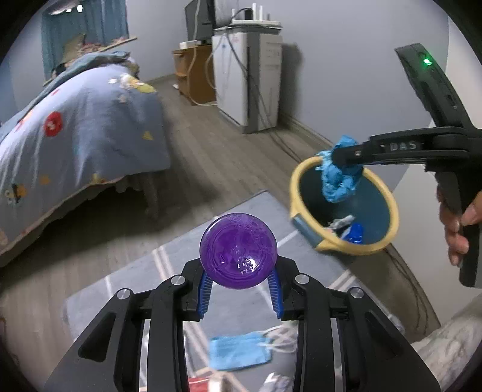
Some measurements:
To get the purple plastic bottle located at [237, 251] sharp after focusing on the wad, would the focus have to move farther out?
no
Suppose the purple plastic bottle located at [237, 251] were placed in the blue face mask's spot. Would it appear larger in the camera image than it does now?
no
Which side of the wad needs a block so the purple plastic bottle located at [237, 251] can't slide sideways into it, left or right, from the camera's view?
left
If you removed whichever of the wad or the blue face mask is further right in the image, which would remain?
the blue face mask
